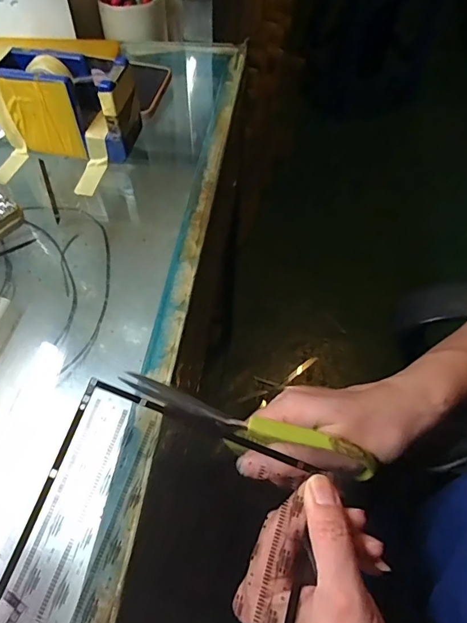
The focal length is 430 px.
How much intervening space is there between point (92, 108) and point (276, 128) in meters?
1.265

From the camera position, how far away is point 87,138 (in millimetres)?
386

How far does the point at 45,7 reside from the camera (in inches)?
19.13

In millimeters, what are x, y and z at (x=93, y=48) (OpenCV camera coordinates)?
(-181, -334, 518)

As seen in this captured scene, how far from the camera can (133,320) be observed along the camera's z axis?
1.685ft

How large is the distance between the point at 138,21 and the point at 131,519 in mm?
559

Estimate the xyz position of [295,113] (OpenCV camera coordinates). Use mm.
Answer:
(239, -825, 1819)

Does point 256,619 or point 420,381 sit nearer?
point 256,619

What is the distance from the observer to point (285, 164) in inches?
66.02

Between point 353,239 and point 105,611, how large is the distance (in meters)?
1.791

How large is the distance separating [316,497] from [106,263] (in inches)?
16.31

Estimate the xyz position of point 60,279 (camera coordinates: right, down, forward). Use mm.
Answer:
(-234, -44, 542)

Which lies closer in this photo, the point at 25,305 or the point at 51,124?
the point at 51,124

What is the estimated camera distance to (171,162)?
672mm

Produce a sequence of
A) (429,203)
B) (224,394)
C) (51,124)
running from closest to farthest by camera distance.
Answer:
(51,124)
(224,394)
(429,203)

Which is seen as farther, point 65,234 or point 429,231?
point 429,231

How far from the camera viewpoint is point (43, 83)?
1.129ft

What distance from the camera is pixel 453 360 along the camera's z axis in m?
0.310

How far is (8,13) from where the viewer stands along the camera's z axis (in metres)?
0.496

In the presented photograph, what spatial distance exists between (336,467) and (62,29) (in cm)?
57.7

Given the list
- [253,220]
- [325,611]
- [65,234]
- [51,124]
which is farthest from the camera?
[253,220]

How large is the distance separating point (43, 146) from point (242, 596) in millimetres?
408

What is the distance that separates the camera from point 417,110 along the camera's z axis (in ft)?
5.317
